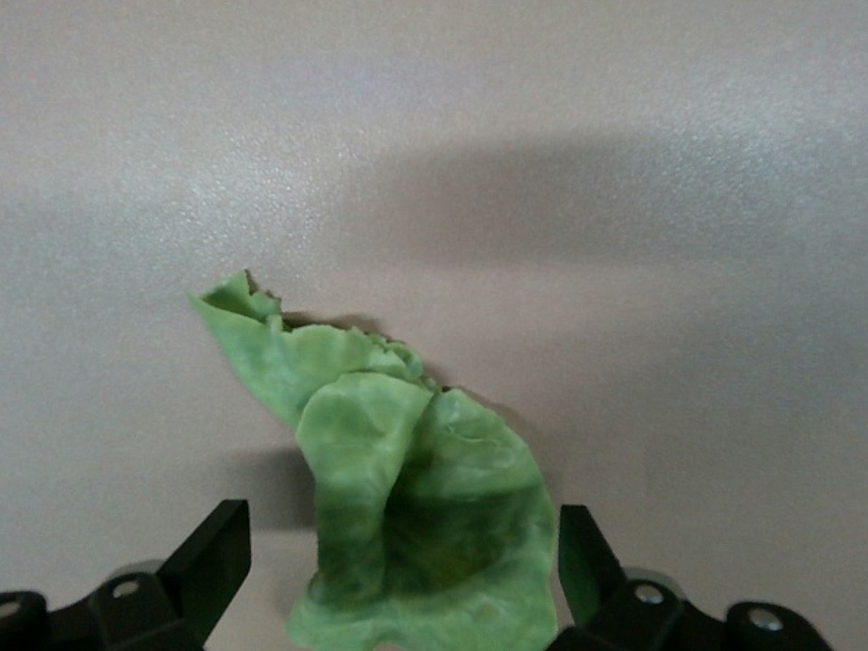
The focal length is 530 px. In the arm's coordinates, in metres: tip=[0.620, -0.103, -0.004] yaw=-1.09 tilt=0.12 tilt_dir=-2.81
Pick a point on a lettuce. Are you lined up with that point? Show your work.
Lettuce: pixel (407, 516)
Where the gripper would land: (405, 530)
Offset right in the image ≈ 0.002 m
Offset up in the image ≈ 0.012 m
Image right, in the arm's axes = (cos(yaw), sin(yaw)) = (cos(-1.09), sin(-1.09)) = (0.462, -0.887)
Image up, in the arm's axes = (-sin(yaw), cos(yaw)) = (0.887, 0.462)
Move = offset right · image right + offset up · image up = 0.002 · (0.462, -0.887) + 0.012 · (0.887, 0.462) = (0.012, 0.004) m
Goal = tip + move = (0.620, -0.103) + (0.012, 0.004) = (0.632, -0.099) m
Length of the move = √(0.012² + 0.004²) = 0.013 m
Lined up (within 0.02 m)? 0.013 < 0.02, so yes
